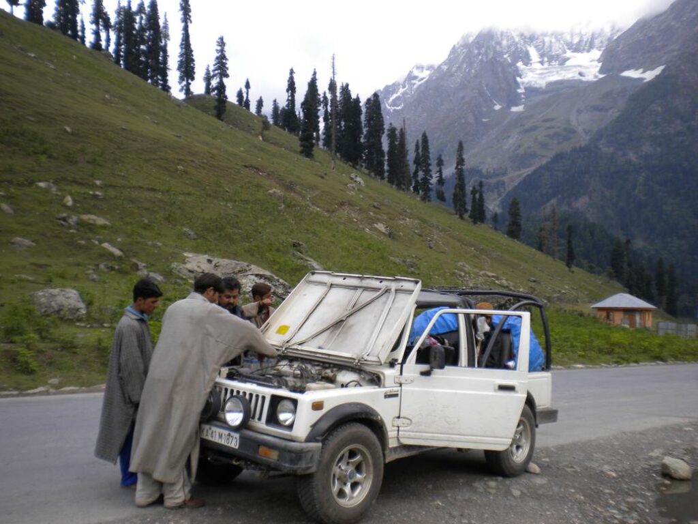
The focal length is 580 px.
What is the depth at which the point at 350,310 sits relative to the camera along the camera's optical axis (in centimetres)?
617

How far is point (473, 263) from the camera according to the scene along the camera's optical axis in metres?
50.0

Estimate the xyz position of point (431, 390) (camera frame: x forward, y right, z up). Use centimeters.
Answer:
(564, 81, -125)

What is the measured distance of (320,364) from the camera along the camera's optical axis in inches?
226

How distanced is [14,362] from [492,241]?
64.6 metres

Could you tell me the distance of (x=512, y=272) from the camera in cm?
5609

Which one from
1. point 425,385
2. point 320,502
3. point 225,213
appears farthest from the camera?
point 225,213

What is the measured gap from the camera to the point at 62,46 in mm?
60344

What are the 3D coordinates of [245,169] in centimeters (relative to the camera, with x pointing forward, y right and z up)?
(4325, -776, 690)

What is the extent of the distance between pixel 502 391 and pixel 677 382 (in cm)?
1470

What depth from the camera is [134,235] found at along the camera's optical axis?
25.3 meters

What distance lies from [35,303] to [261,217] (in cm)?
1979

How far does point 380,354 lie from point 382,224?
1604 inches

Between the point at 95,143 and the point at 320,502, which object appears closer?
the point at 320,502

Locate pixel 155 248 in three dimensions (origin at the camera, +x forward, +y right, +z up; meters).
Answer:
(24.55, -8.22, 0.56)

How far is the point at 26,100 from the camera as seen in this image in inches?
1377

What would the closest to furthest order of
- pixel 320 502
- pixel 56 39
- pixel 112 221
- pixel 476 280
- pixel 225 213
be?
1. pixel 320 502
2. pixel 112 221
3. pixel 225 213
4. pixel 476 280
5. pixel 56 39

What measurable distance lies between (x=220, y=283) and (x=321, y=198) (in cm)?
3974

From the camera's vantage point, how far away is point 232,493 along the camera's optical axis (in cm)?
555

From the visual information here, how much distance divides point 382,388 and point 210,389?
1.52 metres

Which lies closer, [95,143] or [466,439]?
[466,439]

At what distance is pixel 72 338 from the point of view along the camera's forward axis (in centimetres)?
1344

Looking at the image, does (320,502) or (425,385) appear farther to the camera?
(425,385)
